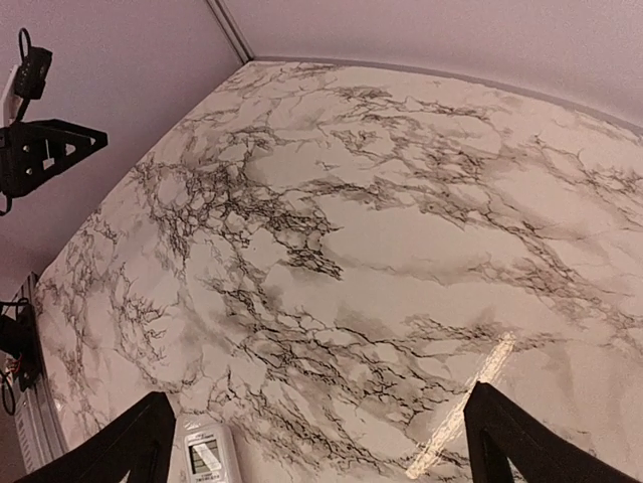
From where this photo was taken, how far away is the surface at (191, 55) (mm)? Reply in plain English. Roughly 704 mm from the viewpoint.
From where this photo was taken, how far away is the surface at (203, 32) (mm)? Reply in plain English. Roughly 699 mm from the viewpoint.
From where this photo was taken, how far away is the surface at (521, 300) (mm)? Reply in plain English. Roughly 236 mm from the viewpoint.
